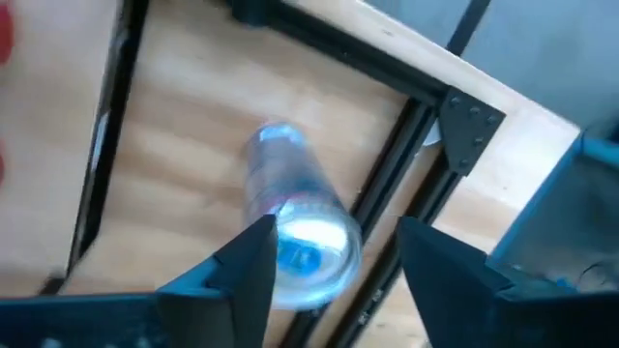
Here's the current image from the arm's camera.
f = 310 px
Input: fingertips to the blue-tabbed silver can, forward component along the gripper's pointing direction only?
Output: 1.8 centimeters
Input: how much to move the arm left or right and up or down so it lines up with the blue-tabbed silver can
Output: 0.7 centimeters to the left, 3.3 centimeters down
